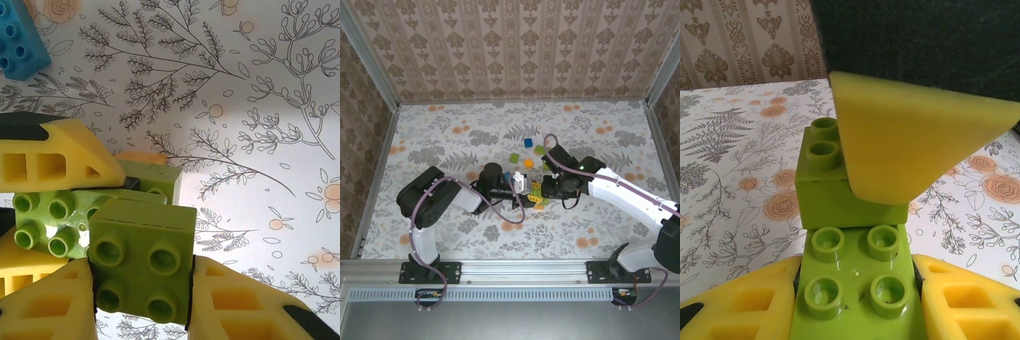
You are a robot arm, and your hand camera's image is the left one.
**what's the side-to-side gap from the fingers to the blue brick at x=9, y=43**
Left: 0.093 m

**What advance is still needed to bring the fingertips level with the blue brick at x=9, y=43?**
About 0.149 m

